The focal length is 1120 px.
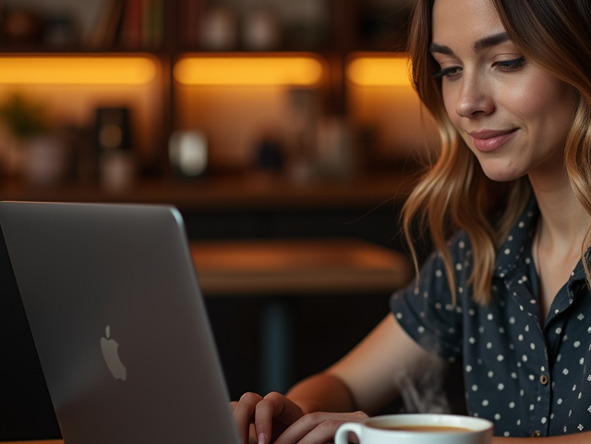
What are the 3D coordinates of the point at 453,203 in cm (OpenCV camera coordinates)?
(21, -3, 151)

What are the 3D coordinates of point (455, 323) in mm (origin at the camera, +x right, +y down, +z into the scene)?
(218, 138, 1525)

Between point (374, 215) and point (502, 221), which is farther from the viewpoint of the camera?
point (374, 215)

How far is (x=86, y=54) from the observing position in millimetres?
4343

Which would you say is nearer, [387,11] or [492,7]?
[492,7]

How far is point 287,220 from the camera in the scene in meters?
4.05

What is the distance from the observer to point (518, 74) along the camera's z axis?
50.1 inches

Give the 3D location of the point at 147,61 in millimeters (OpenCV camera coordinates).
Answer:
(-604, -654, 4613)

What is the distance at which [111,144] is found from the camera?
14.4ft

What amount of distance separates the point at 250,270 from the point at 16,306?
152 cm

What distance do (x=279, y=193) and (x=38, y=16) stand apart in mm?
1245

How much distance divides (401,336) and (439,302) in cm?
7

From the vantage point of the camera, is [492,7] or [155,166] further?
[155,166]

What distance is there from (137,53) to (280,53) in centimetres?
56

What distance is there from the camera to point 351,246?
129 inches

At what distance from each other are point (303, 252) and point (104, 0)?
1.96m

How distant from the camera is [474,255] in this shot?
1.50 m

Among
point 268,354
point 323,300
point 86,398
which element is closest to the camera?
point 86,398

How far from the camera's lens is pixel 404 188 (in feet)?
5.85

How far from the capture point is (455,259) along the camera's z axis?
61.2 inches

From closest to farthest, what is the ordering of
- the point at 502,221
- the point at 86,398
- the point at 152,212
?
the point at 152,212 → the point at 86,398 → the point at 502,221

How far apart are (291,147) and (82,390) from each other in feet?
11.3

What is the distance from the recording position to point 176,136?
4.32 m
